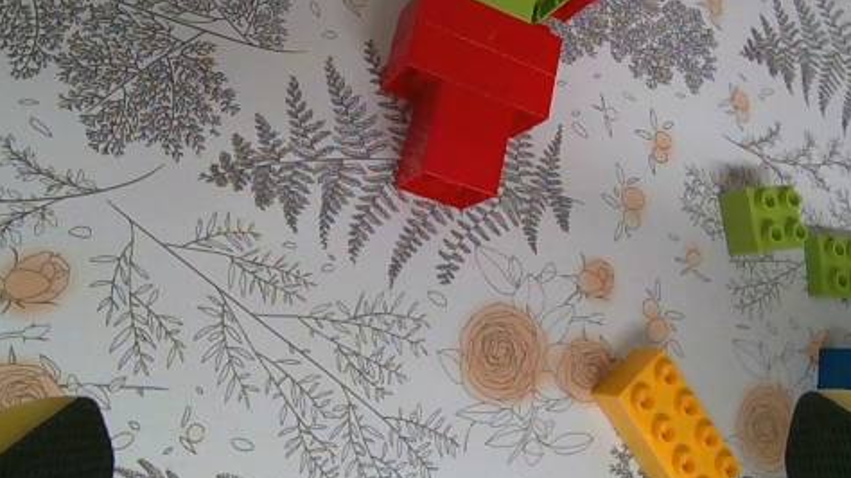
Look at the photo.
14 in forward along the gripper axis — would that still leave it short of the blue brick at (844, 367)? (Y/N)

N

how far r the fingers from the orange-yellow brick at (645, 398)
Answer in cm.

About 22.0 cm

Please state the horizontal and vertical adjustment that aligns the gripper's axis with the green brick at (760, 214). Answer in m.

Right by 0.155 m, down by 0.094 m

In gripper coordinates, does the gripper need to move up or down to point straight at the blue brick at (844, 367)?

Down

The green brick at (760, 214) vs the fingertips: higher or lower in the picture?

Higher

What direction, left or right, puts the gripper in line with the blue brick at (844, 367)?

Right

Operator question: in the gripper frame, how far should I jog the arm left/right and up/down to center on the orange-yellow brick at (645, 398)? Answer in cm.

Right by 8.5 cm, down by 13.8 cm

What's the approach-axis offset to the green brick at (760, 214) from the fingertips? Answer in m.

About 0.224 m

